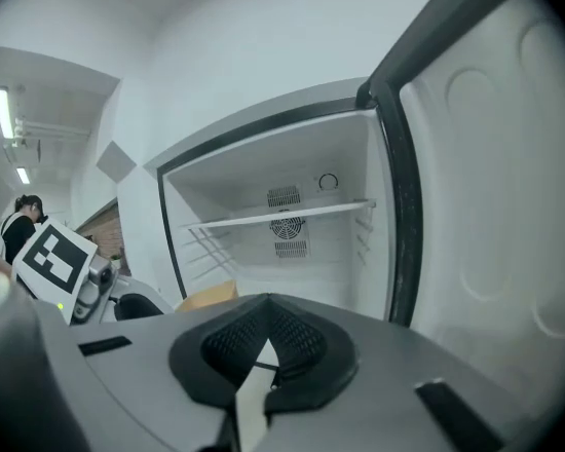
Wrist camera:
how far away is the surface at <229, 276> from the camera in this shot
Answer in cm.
43.1 cm
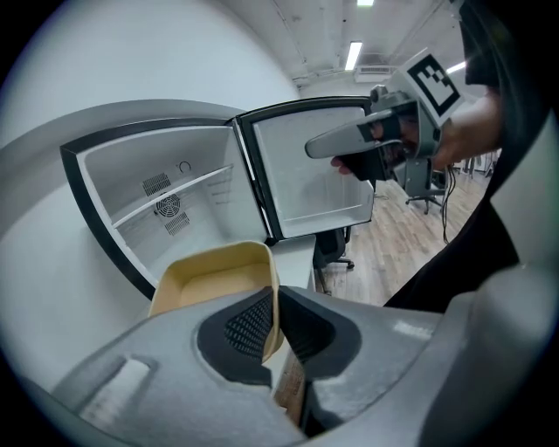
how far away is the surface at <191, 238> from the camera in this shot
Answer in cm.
43.4 cm
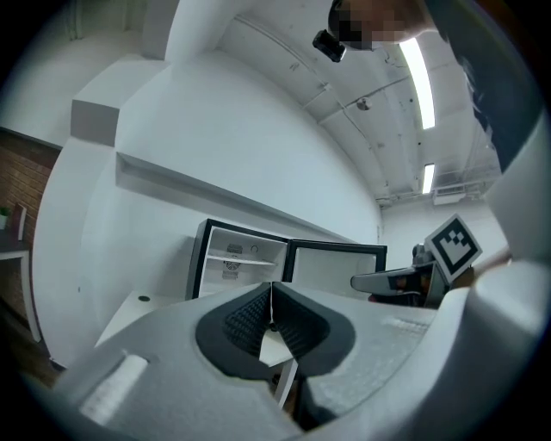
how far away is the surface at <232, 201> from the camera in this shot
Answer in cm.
92.5 cm
